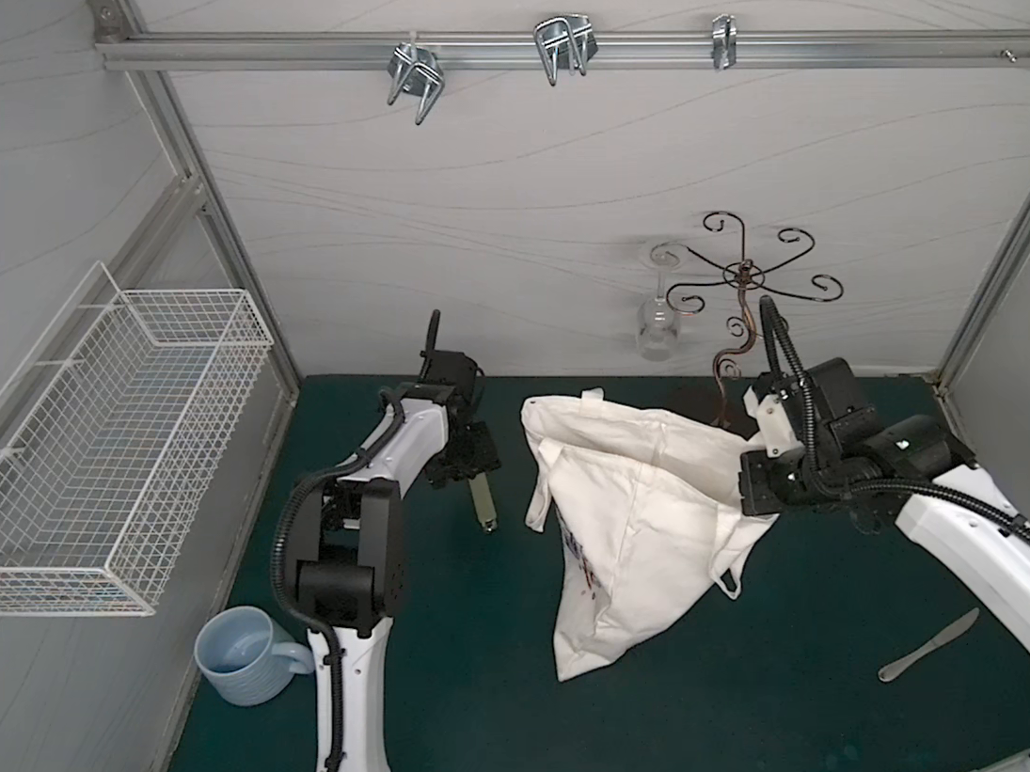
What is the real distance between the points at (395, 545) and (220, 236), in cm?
67.0
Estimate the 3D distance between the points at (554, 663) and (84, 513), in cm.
54.4
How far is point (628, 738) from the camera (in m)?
0.845
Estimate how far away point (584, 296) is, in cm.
113.4
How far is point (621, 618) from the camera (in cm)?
82.1
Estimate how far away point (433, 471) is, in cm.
95.8
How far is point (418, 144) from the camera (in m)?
0.937
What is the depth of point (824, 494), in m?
0.623
